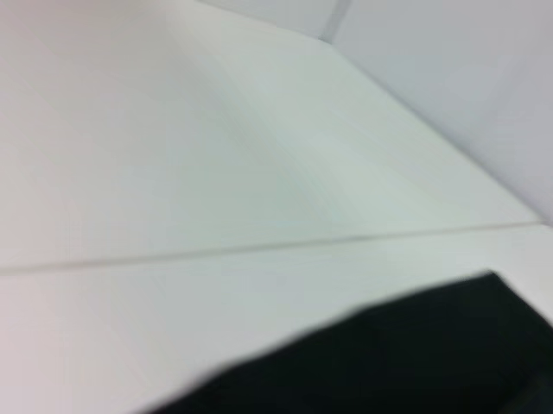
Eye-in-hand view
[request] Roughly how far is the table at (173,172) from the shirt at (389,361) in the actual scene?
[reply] Around 235 mm.
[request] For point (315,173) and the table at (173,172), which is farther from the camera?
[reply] The farther one is point (315,173).
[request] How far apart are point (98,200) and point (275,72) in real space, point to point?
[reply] ~497 mm
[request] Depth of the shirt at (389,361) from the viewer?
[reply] The camera is 382 mm from the shirt at (389,361).
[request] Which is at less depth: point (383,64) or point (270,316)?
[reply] Point (270,316) is nearer the lens.
